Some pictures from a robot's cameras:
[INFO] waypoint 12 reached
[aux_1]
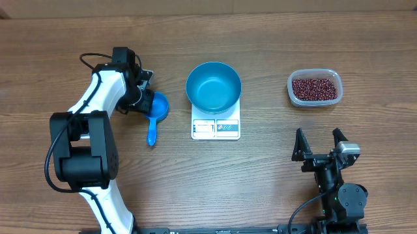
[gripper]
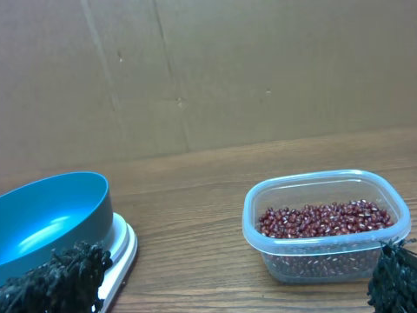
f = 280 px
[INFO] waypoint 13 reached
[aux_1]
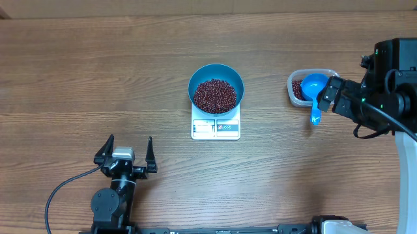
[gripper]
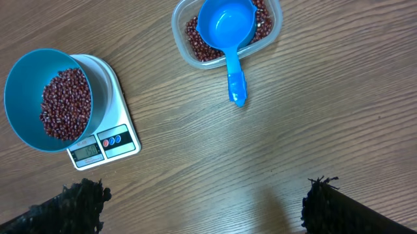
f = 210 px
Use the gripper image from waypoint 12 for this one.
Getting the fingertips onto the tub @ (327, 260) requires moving 7.8 centimeters right, 12.5 centimeters down and 12.4 centimeters forward.
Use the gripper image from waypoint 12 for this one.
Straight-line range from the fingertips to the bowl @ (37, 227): 39.0 centimeters.
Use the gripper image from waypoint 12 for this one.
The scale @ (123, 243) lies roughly 29.6 centimeters from the fingertips.
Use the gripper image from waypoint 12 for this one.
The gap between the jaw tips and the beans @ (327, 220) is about 22.9 centimeters.
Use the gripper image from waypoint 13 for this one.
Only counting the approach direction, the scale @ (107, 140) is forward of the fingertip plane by 28.5 centimeters.
